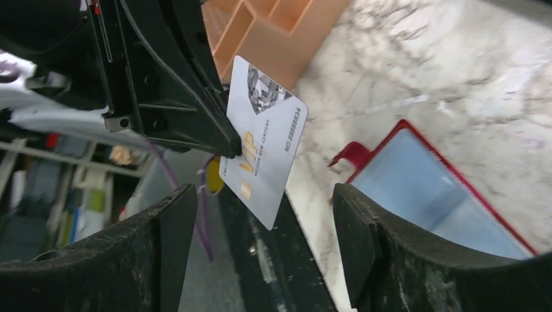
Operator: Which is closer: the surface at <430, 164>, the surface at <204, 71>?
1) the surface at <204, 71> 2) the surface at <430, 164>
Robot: 1
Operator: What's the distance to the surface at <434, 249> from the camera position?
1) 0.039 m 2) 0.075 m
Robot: 2
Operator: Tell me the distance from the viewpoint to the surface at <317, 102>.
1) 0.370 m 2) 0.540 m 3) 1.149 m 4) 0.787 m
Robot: 1
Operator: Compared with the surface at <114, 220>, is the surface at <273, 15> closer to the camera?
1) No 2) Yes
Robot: 2
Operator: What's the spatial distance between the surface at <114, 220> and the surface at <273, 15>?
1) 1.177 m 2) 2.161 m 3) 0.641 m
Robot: 2
